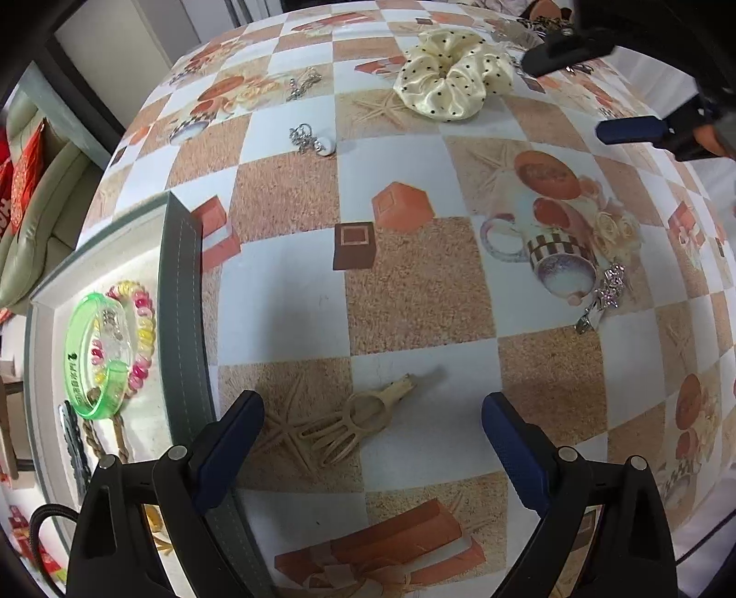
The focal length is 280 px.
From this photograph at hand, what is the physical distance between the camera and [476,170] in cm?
14.3

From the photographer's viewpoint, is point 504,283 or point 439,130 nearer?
point 504,283

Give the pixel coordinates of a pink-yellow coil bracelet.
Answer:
[140, 336]

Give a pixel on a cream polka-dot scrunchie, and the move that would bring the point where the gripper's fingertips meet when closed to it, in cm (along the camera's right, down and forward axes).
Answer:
(449,76), offset (5.3, -19.5, 0.5)

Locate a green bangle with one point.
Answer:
(92, 359)

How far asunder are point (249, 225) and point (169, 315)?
6.8cm

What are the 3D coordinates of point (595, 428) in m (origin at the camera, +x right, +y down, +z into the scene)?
(0.119, 0.061, 0.106)

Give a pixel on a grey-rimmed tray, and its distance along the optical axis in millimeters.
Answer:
(182, 295), 112 millimeters

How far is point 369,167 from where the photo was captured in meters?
0.14

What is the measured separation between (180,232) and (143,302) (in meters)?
0.05

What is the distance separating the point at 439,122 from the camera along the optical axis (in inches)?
6.05

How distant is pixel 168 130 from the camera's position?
0.575ft

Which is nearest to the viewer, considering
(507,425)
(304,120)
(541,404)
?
(507,425)

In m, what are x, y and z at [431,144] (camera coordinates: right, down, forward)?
(0.037, -0.104, 0.148)

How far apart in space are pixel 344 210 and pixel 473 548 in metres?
0.18

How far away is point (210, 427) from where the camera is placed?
8.1cm

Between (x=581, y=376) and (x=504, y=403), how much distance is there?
5.7 centimetres

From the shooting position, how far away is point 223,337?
127 mm

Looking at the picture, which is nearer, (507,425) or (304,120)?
(507,425)

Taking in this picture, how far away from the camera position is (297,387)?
120 mm

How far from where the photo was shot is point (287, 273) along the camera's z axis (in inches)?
5.23

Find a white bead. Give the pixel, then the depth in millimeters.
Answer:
[327,144], 145 millimeters

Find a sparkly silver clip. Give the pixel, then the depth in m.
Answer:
[603, 295], 0.122 m
